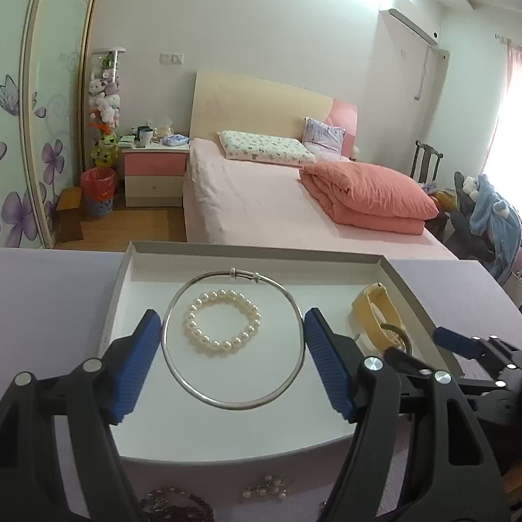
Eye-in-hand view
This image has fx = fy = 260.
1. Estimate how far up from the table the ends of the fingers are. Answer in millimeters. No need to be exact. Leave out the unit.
87
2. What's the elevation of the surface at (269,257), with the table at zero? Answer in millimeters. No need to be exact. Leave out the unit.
21
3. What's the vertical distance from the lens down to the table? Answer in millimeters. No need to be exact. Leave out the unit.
192
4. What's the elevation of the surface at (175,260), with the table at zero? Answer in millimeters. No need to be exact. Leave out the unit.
16
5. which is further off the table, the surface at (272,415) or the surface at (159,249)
surface at (159,249)
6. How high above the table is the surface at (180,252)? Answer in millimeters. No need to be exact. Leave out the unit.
23
